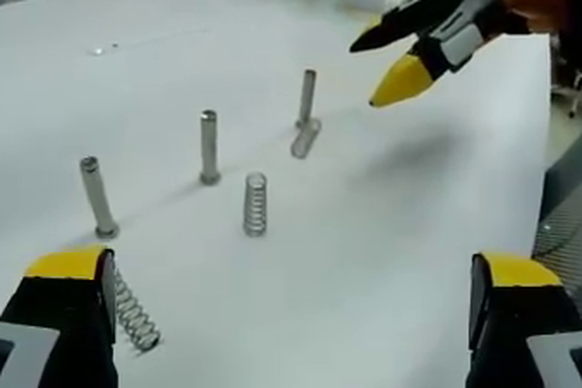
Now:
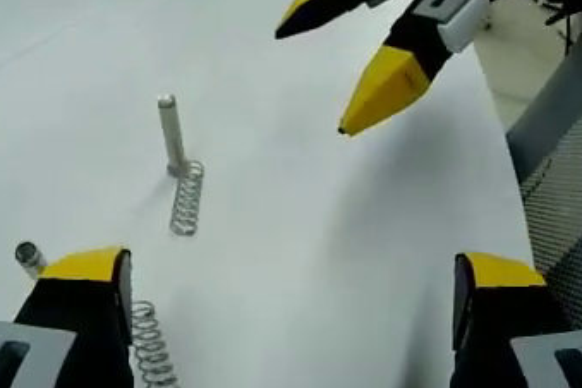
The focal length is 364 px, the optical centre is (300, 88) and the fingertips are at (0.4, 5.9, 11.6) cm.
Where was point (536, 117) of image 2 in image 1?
[570, 159]
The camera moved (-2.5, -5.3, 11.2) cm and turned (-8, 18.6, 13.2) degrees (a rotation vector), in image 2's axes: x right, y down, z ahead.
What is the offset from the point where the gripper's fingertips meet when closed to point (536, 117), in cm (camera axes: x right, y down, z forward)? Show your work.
Same point in image 1: (570, 159)
Lens distortion: too large to triangulate
Depth by eye: about 26.8 cm
Right of the camera: about 20.5 cm
Down from the camera: about 2.5 cm
Offset = (right, down, depth) - fingertips = (20.5, 2.5, 26.8) - (0.4, 5.9, 11.6) = (20.1, -3.4, 15.2) cm
Between the fingers? no
